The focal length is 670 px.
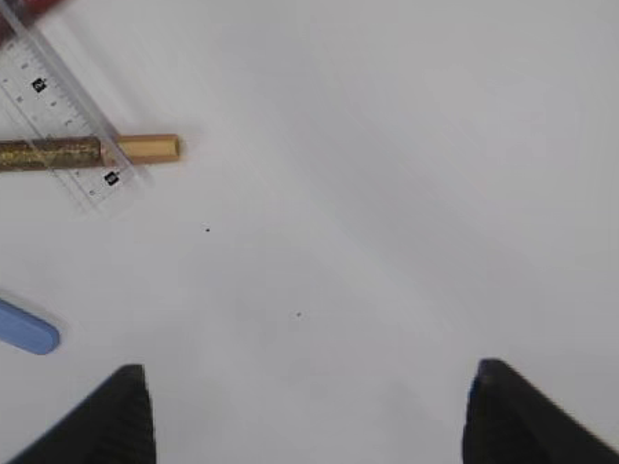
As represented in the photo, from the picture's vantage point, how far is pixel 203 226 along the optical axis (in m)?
0.319

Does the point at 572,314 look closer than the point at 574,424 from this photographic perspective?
No

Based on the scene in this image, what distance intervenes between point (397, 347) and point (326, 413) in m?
0.047

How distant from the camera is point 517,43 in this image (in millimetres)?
310

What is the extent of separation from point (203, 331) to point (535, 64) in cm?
19.8

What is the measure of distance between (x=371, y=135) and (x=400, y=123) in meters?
0.014

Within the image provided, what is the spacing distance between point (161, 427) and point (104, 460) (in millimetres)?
248

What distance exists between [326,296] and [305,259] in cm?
2.0

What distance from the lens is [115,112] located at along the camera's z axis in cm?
31.5

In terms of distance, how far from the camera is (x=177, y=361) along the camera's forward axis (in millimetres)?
325

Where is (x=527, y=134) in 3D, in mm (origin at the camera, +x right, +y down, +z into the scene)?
(101, -45, 314)

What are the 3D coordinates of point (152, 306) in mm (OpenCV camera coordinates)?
(-75, 35, 322)

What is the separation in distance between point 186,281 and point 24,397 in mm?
97

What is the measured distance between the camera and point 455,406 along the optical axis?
325 millimetres

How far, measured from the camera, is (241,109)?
0.314 metres

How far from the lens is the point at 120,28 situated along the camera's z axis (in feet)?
1.021

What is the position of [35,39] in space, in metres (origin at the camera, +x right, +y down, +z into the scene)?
(-0.123, -0.087, 0.308)

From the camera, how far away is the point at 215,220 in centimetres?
31.8

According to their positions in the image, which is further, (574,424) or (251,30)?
(251,30)

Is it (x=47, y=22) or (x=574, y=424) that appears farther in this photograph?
(x=47, y=22)

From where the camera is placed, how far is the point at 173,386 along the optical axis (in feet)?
1.069
